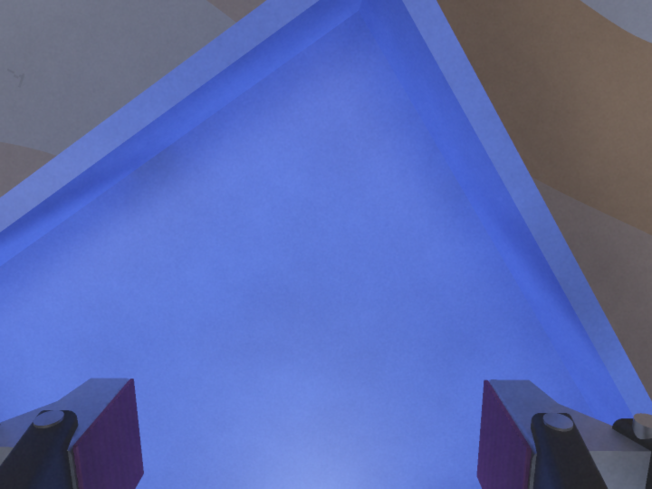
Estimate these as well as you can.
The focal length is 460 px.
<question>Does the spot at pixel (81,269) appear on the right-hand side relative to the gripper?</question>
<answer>no</answer>
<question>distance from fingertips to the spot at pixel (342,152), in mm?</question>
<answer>70 millimetres</answer>
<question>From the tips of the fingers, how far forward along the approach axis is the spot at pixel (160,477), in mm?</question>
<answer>43 millimetres</answer>
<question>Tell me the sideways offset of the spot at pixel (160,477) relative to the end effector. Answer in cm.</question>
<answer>left by 5 centimetres</answer>
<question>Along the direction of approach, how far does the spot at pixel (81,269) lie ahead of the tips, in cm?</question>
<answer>4 centimetres</answer>
